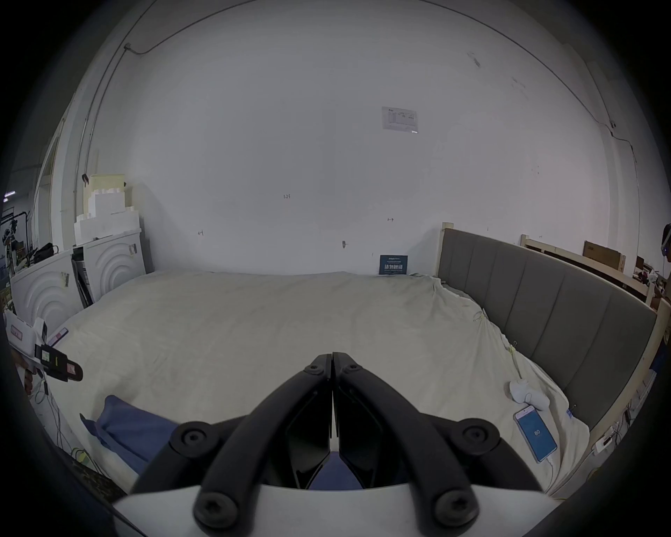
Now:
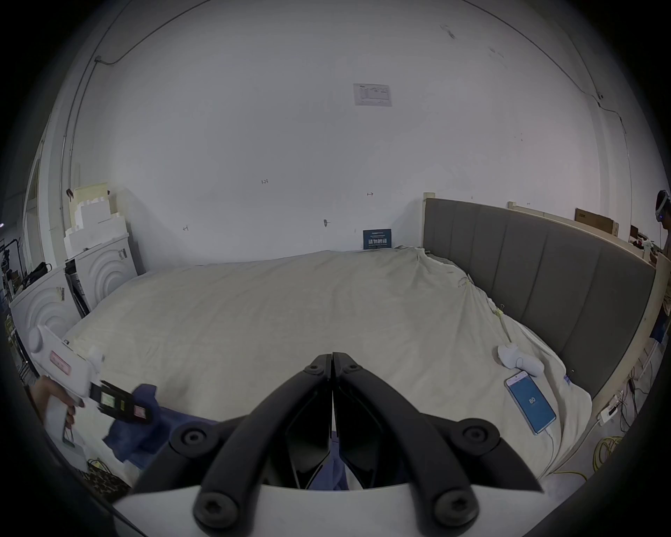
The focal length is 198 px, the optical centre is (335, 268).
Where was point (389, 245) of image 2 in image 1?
[404, 272]
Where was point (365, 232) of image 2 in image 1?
[382, 257]
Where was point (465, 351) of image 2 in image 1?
[479, 385]
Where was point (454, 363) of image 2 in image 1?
[469, 396]
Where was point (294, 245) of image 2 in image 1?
[310, 264]
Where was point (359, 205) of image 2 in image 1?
[379, 229]
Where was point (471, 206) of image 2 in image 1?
[491, 242]
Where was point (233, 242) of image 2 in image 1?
[248, 253]
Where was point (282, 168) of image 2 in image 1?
[306, 184]
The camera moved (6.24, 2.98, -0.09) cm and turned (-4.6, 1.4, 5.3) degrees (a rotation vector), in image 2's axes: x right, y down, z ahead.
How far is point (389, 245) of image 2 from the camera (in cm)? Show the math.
In image 1: (404, 272)
Lens distortion: small
With the camera's turn undone = (404, 272) rotated by (4.6, -1.4, -5.3) degrees = (398, 250)
Shift in x = 398 - 389 = 9 px, too small to triangulate
Depth by eye ≈ 122.8 cm
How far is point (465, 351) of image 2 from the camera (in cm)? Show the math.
In image 1: (479, 385)
Lens distortion: too large to triangulate
Depth by eye ≈ 37.4 cm
